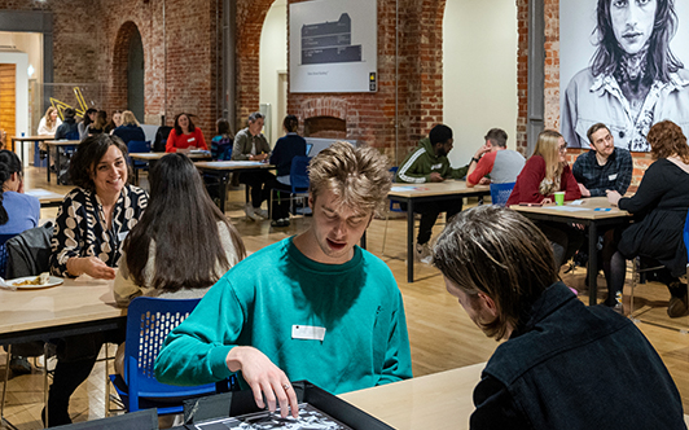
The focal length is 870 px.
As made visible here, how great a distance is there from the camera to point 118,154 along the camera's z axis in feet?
13.4

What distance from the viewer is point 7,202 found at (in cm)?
459

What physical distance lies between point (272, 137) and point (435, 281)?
33.1ft

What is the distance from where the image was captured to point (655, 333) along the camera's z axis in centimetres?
603

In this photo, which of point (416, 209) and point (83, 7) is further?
point (83, 7)

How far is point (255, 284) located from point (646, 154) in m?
6.78

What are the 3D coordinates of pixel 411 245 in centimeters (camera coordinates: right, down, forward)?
(57, 26, 757)

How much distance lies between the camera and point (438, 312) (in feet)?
21.7

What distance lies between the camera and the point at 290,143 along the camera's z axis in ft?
35.8

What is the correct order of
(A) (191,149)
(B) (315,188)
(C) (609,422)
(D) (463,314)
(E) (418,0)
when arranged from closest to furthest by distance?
1. (C) (609,422)
2. (B) (315,188)
3. (D) (463,314)
4. (E) (418,0)
5. (A) (191,149)

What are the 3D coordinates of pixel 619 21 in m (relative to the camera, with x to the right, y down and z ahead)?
(2.57, -1.81, 8.45)

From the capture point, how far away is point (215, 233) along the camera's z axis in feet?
10.6

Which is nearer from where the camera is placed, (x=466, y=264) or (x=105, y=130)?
(x=466, y=264)

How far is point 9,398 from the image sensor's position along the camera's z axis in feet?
14.7

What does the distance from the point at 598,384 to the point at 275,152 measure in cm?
974

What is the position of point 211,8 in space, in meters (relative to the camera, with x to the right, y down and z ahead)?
(-2.32, -3.60, 15.21)

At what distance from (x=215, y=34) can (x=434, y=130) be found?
7167 millimetres

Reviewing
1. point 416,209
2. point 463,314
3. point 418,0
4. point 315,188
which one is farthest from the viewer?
point 418,0

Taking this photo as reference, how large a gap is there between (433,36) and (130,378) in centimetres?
943

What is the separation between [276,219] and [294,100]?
313cm

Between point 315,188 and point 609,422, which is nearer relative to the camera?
point 609,422

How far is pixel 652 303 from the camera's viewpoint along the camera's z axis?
6958mm

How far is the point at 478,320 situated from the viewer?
161 cm
